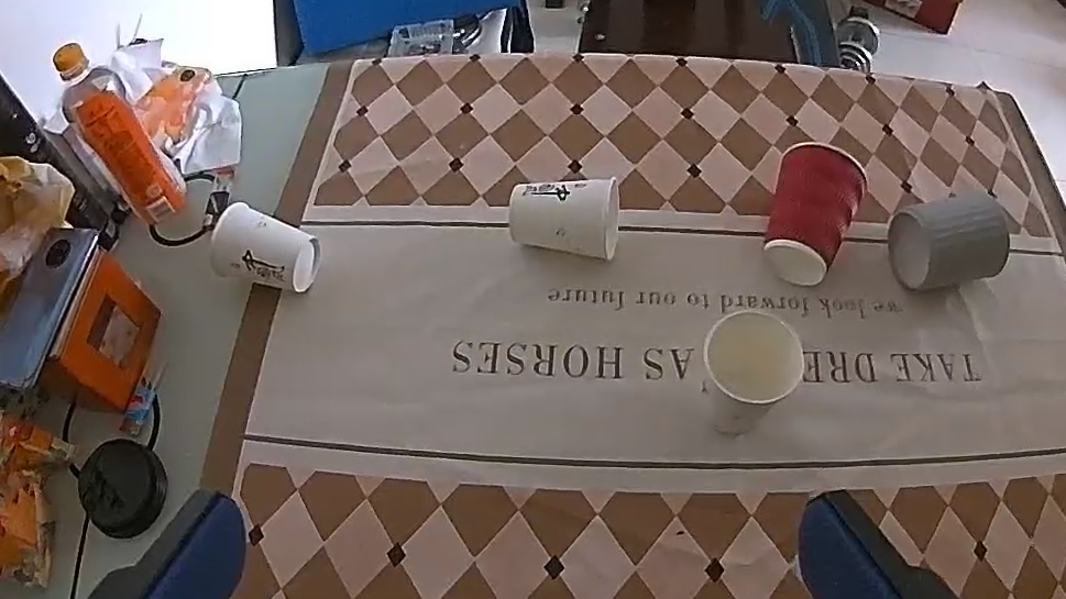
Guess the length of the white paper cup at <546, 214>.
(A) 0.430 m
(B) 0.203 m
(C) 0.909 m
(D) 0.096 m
D
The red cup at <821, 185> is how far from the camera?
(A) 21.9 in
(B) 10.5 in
A
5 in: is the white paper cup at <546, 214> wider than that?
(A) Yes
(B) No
B
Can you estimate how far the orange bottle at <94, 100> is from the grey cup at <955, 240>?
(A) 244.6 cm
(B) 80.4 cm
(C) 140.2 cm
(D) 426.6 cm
B
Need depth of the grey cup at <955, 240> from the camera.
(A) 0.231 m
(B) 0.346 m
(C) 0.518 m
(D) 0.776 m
C
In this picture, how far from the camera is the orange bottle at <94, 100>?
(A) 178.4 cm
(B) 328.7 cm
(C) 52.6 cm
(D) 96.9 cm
C
